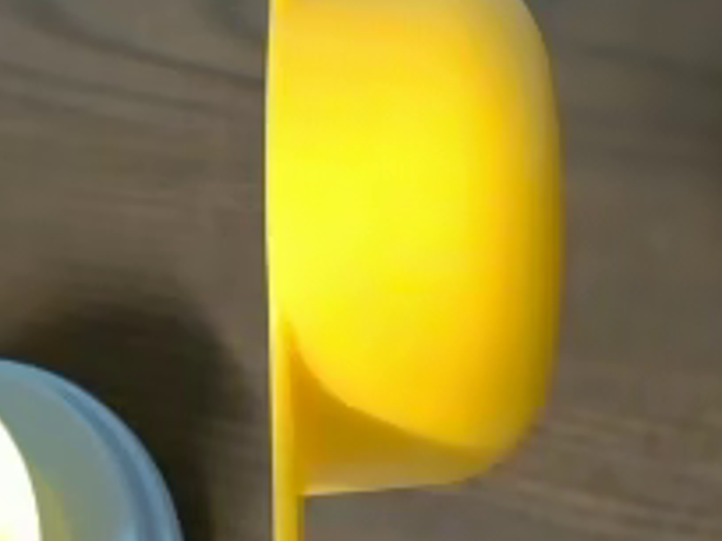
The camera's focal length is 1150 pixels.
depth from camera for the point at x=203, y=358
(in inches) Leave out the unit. 14.6
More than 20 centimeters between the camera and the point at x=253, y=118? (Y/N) Y
